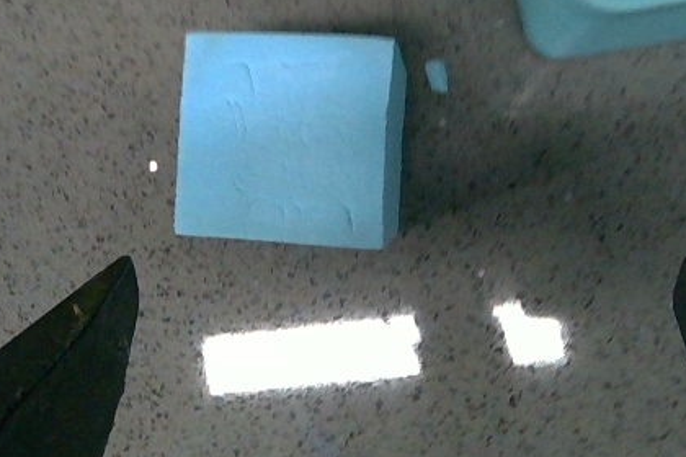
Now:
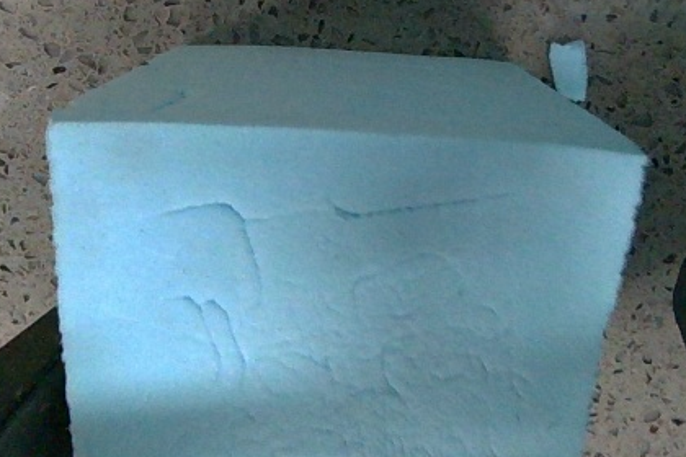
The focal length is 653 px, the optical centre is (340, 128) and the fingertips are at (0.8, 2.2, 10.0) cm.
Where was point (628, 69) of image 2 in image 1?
[469, 75]
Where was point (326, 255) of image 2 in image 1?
[279, 82]
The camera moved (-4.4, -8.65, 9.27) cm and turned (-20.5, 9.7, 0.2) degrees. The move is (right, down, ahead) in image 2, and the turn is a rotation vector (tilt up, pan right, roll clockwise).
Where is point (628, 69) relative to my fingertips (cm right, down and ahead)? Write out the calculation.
Match in image 1: (469, 75)
Lens distortion: small
With the camera's turn undone = (469, 75) rotated by (20.5, -9.7, -0.2) degrees = (362, -176)
Disparity in x = 362 - 628 = -266 px
Pixels from centre = 362 - 340 = 22 px
Depth = (focal length · move right - pixels from centre · move ahead) / disparity = (653 · (-4.4) - 22 · 9.27) / (-266) = (-2873.2 - 203.94) / (-266) = -3077.14 / (-266) = 11.6 cm
Right of the camera = (x - centre x) · depth / focal length = (628 - 340) · 11.6 / 653 = 5.1 cm
Down from the camera = (y - centre y) · depth / focal length = (69 - 128) · 11.6 / 653 = -1.0 cm
Offset = (right, down, depth) - fingertips = (5.1, -1.0, 11.6) - (0.8, 2.2, 10.0) = (4.3, -3.2, 1.6) cm
Between the fingers? no
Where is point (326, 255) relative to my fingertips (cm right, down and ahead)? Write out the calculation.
Match in image 1: (279, 82)
Lens distortion: small
With the camera's turn undone = (279, 82) rotated by (20.5, -9.7, -0.2) degrees = (151, -176)
Disparity in y = -176 - 255 = -431 px
Pixels from centre = -176 - 128 = -304 px
Depth = (focal length · move down - pixels from centre · move ahead) / disparity = (653 · (-8.65) - (-304) · 9.27) / (-431) = (-5648.45 - (-2818.08)) / (-431) = -2830.37 / (-431) = 6.6 cm
Right of the camera = (x - centre x) · depth / focal length = (326 - 340) · 6.6 / 653 = -0.1 cm
Down from the camera = (y - centre y) · depth / focal length = (255 - 128) · 6.6 / 653 = 1.3 cm
Offset = (right, down, depth) - fingertips = (-0.1, 1.3, 6.6) - (0.8, 2.2, 10.0) = (-0.9, -0.9, -3.4) cm
Between the fingers? no
